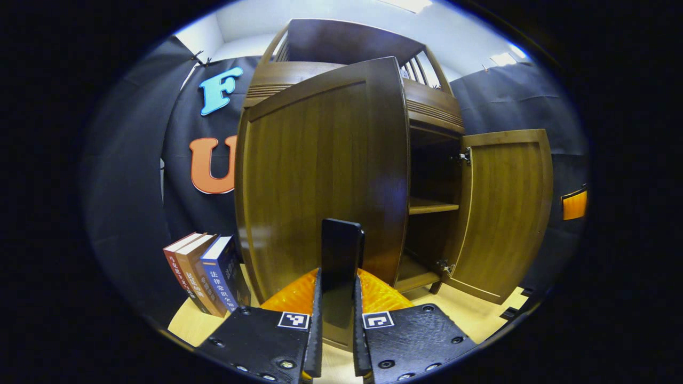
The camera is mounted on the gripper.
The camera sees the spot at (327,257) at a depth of 11.7 centimetres.
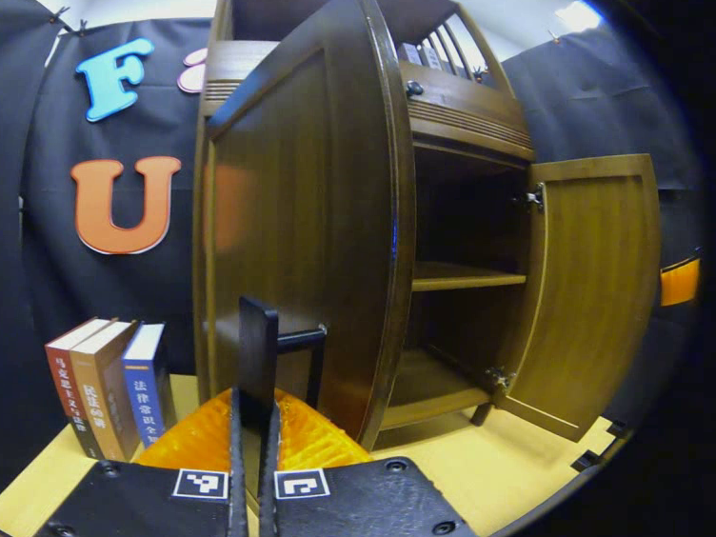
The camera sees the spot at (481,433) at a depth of 55.6 centimetres.
